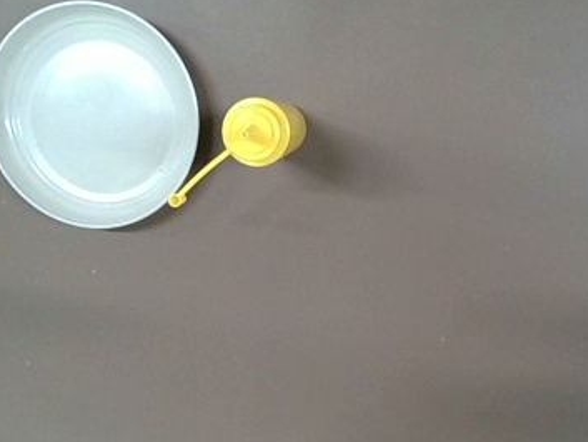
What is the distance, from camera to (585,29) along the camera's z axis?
1.792ft

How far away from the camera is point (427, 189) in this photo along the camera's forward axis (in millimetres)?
583

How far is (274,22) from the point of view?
57.9 cm

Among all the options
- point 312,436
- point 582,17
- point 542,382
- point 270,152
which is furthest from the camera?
point 312,436

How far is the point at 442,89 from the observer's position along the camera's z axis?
1.864 feet

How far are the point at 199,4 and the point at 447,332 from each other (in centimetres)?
37.5

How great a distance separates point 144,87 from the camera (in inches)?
23.51

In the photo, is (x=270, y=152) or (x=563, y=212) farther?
(x=563, y=212)

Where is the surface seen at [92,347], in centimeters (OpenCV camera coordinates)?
(-20.1, 12.8, 65.2)

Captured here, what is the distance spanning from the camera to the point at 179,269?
0.627 m

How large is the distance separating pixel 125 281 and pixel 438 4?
386 mm

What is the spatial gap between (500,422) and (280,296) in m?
0.248

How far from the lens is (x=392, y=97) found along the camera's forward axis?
0.574m

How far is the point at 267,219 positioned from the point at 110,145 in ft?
0.522

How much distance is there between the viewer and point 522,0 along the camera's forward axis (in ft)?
1.802

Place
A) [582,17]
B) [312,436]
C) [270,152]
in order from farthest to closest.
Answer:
1. [312,436]
2. [582,17]
3. [270,152]

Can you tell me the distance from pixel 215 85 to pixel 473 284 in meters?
0.298

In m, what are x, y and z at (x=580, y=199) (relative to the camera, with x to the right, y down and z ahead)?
(0.258, -0.019, 0.567)

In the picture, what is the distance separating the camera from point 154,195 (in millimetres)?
598

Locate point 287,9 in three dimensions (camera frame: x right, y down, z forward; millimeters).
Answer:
(-5, -184, 576)

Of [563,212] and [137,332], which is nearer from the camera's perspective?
[563,212]

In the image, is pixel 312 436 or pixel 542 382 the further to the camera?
pixel 312 436

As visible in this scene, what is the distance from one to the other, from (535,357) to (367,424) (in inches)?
6.93
